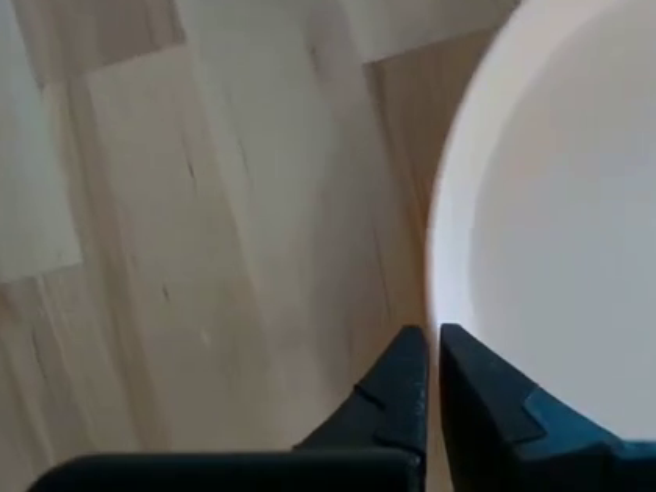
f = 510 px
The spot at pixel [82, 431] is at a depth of 14.9 cm.
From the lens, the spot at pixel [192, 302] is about 14.4 cm away.
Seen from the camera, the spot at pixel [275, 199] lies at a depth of 14.0 cm.
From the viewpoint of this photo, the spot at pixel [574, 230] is 12.5 cm away.
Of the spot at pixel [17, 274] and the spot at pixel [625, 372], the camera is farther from the spot at pixel [17, 274].
